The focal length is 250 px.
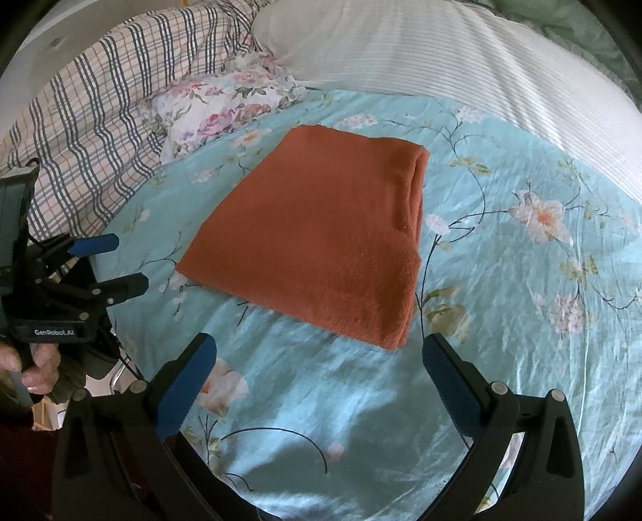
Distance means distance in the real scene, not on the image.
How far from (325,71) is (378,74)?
0.157m

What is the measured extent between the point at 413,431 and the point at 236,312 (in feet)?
0.598

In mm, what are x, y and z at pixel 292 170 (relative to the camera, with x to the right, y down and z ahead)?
(-34, -121, 304)

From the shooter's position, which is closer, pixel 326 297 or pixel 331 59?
pixel 326 297

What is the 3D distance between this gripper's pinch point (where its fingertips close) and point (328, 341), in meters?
0.072

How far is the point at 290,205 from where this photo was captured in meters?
0.257

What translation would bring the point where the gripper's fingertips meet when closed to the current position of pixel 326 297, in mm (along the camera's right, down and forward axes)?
(5, -10, 63)

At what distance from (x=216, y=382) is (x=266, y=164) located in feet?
0.932

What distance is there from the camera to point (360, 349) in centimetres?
18.9

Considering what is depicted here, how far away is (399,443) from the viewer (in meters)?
0.130

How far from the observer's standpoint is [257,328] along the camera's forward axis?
0.208 metres

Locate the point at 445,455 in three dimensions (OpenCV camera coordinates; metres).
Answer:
(0.087, 0.131, 0.112)

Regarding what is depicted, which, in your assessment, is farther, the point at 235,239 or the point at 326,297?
the point at 235,239

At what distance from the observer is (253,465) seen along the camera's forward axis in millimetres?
138

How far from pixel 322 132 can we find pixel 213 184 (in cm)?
20.7

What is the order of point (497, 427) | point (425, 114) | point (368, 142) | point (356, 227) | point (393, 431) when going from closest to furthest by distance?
point (497, 427) → point (393, 431) → point (356, 227) → point (368, 142) → point (425, 114)

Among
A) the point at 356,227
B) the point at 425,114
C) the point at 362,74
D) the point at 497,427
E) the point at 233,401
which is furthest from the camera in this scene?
the point at 362,74

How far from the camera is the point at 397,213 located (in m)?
0.229

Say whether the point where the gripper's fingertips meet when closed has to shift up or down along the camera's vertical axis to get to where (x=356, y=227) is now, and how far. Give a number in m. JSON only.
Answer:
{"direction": "up", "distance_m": 0.070}

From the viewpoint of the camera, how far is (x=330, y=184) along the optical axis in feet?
0.887

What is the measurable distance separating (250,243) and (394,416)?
0.648 feet

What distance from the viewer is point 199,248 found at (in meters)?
0.247

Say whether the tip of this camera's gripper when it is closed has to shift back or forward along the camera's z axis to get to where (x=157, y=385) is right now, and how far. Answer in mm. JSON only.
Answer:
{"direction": "back", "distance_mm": 66}

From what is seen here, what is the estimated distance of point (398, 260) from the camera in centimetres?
19.1

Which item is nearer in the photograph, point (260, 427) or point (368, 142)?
point (260, 427)

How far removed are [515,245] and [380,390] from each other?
8.83 inches

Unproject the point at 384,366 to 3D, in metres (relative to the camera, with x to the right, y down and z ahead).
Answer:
(0.052, 0.081, 0.176)
